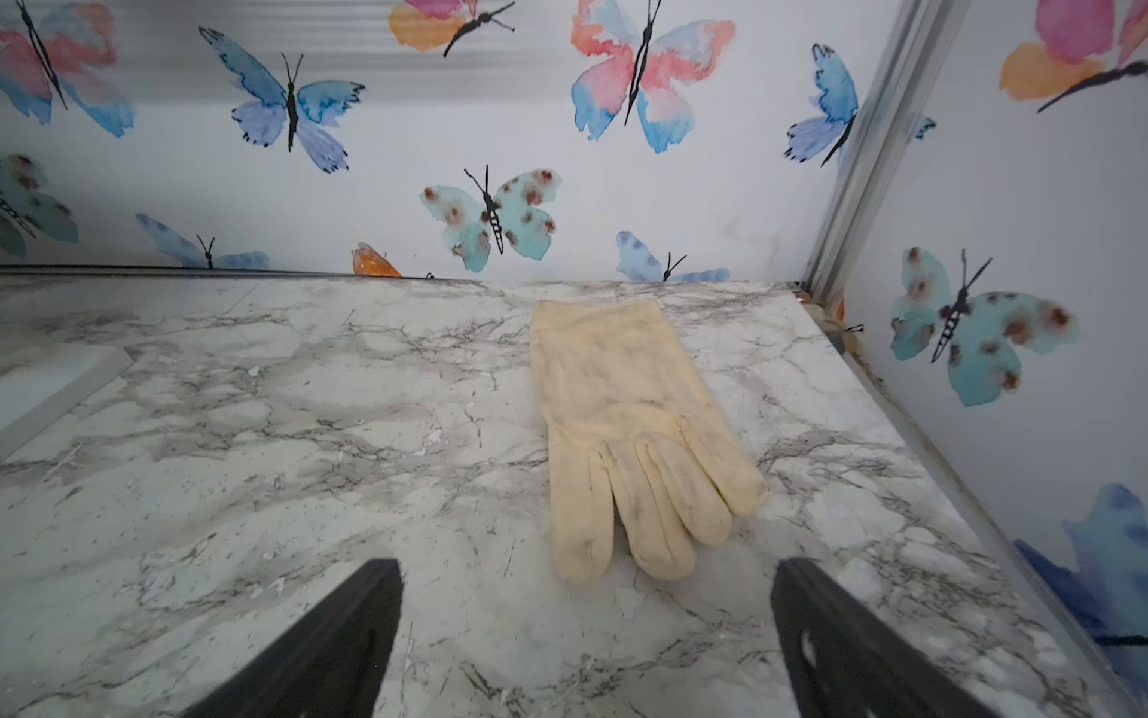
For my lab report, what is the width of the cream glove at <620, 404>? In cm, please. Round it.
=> 13 centimetres
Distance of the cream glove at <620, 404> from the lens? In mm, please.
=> 296 millimetres
